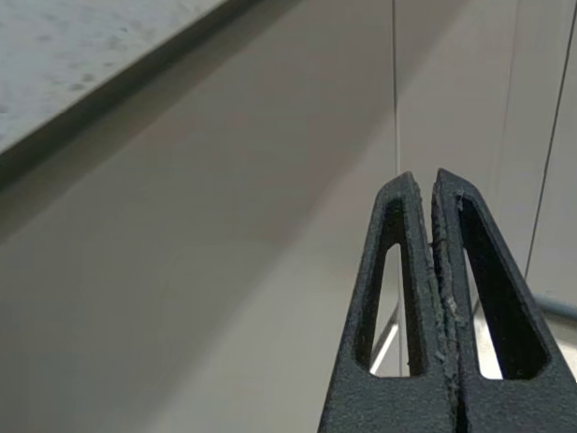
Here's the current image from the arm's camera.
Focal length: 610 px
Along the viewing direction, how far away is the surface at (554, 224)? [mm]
848 mm

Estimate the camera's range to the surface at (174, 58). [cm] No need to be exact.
20 cm

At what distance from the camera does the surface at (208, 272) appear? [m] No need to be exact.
0.25 m

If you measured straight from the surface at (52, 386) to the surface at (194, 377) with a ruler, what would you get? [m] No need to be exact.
0.08 m

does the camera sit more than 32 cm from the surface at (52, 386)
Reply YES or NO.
NO

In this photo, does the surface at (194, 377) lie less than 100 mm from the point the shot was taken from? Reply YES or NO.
NO

